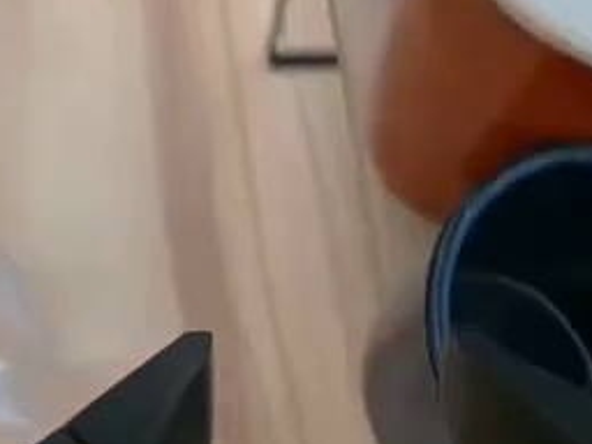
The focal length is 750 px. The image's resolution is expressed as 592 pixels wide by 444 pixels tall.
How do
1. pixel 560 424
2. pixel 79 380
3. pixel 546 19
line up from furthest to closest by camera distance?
1. pixel 79 380
2. pixel 546 19
3. pixel 560 424

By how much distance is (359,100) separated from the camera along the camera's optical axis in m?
0.301

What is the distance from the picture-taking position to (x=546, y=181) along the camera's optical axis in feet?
0.693

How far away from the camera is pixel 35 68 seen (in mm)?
441

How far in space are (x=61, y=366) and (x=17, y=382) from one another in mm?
23

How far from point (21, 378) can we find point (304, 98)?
0.229 metres

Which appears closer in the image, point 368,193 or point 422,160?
point 422,160

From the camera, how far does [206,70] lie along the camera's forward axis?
1.508ft

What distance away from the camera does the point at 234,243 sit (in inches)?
16.52

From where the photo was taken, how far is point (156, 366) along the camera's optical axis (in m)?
0.092

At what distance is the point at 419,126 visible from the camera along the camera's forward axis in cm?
24.3

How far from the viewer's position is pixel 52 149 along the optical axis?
1.389 feet

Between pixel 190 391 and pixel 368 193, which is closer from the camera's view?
pixel 190 391

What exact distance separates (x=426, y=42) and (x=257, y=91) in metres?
0.255

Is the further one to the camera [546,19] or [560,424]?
[546,19]

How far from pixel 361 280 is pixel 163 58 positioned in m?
0.181

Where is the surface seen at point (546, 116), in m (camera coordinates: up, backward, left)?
(0.028, -0.204, -0.067)

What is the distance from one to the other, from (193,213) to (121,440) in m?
0.356

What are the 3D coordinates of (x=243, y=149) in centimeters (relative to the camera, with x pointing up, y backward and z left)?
(4.3, -44.4, 3.1)

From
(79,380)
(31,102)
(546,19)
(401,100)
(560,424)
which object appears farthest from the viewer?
(31,102)

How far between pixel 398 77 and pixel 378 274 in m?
0.203

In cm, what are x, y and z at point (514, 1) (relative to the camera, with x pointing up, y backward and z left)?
(5.2, -17.7, -5.1)

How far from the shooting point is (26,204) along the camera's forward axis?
0.408m
